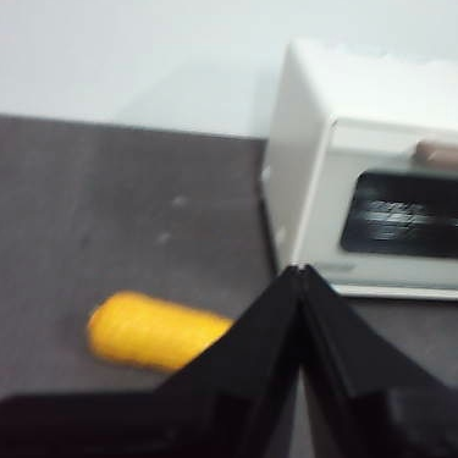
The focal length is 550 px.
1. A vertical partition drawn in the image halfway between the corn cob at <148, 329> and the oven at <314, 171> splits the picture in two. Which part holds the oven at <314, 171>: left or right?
Right
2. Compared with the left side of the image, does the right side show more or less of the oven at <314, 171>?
More
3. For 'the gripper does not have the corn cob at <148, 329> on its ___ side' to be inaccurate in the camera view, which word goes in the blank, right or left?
Left
